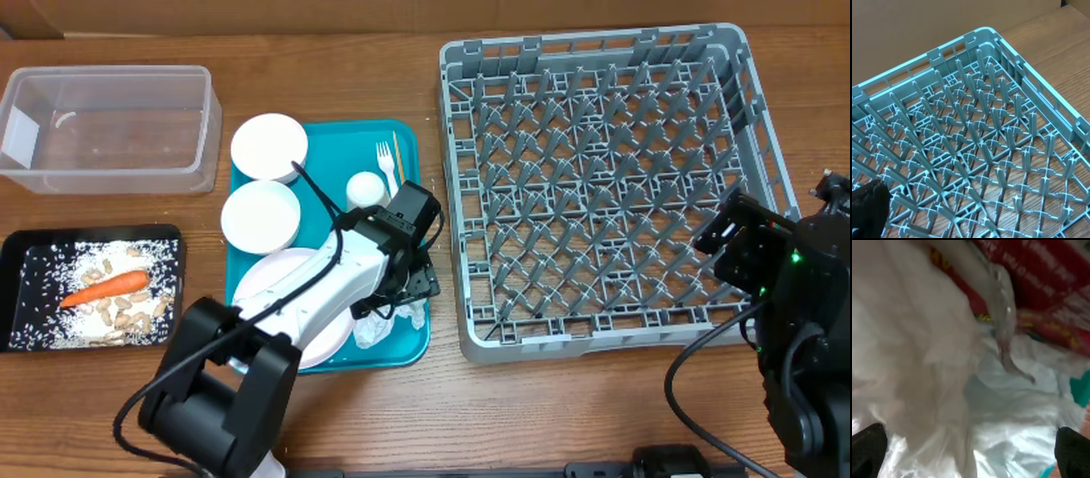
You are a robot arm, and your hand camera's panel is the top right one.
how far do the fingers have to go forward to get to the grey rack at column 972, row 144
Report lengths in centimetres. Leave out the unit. 33.7
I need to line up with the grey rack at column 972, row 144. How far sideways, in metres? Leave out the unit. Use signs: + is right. -0.056
